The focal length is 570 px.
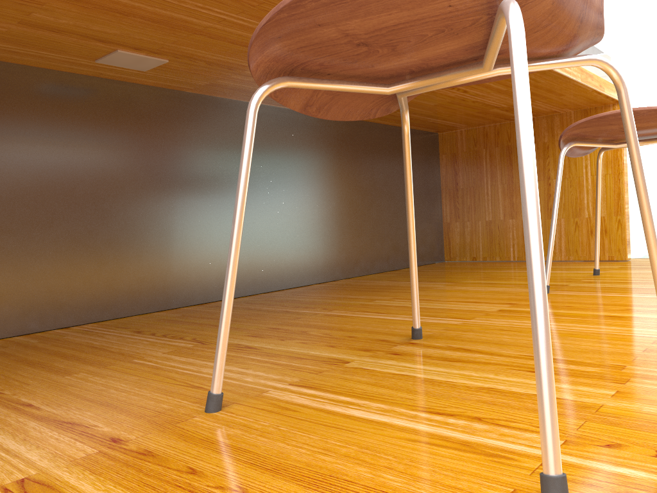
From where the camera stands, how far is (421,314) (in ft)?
3.77

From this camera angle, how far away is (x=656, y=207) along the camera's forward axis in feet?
6.72

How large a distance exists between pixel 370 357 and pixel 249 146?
14.1 inches

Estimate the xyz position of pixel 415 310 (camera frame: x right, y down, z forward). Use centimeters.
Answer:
(14, 10, 90)

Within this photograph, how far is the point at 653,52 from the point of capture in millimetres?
2023

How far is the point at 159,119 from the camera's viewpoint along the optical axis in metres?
1.42

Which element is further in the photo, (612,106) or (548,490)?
(612,106)

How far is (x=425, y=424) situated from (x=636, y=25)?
30.4 ft

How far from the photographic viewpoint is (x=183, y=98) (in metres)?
1.48

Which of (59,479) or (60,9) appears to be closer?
(59,479)

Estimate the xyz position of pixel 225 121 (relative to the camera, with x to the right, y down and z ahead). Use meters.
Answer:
(-0.29, -0.35, 1.58)

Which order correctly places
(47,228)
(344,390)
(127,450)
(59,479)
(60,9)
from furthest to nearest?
(47,228)
(60,9)
(344,390)
(127,450)
(59,479)

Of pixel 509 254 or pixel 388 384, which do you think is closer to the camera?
pixel 388 384

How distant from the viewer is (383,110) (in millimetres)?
814

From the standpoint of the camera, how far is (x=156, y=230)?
1.41m

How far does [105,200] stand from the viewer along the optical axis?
1.31m

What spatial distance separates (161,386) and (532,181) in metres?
0.52

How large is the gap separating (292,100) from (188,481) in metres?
0.44

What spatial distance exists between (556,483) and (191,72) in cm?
119

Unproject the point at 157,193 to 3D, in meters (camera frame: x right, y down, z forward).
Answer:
(-0.42, -0.13, 1.41)

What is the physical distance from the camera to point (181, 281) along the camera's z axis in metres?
1.46

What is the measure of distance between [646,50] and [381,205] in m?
1.09

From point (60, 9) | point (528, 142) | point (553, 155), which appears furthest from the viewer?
point (553, 155)
